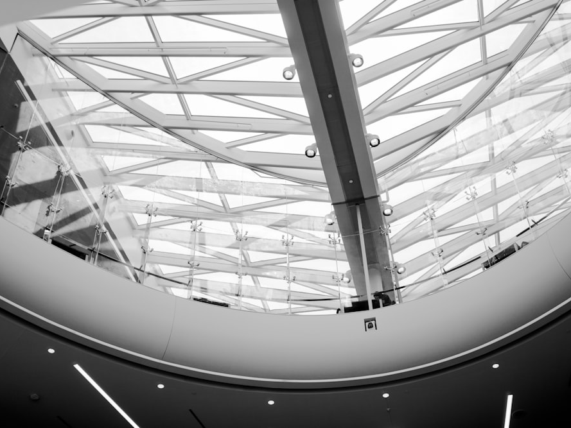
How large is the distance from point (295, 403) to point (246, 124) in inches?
345

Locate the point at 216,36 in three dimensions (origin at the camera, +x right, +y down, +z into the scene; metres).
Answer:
(-1.84, -4.69, 15.23)

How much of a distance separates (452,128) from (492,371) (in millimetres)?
6725

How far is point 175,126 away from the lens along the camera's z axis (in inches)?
703

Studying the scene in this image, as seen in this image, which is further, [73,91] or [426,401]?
[73,91]

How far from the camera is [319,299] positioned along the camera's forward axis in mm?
12857

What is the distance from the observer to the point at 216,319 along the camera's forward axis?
12.0 m

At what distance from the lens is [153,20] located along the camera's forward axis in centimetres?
1505

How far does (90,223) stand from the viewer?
11893 mm

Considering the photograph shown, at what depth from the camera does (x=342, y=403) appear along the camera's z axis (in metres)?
12.5

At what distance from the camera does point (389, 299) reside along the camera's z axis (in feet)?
41.3

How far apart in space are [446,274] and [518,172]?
2604mm

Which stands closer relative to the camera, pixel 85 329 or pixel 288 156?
pixel 85 329

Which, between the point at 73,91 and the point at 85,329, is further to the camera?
the point at 73,91

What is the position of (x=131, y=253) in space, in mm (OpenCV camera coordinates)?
(-3250, 840, 12125)

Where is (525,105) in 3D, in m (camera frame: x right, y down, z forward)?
(5.22, -2.36, 12.57)

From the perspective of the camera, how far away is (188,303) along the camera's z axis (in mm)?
12009

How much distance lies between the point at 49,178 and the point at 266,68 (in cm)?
688

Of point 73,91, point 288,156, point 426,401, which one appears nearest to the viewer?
point 426,401

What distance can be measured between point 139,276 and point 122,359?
1.74 m

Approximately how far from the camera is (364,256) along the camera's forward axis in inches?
533

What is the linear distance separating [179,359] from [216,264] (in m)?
2.42

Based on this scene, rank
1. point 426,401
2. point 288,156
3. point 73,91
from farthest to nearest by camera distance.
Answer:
point 288,156, point 73,91, point 426,401
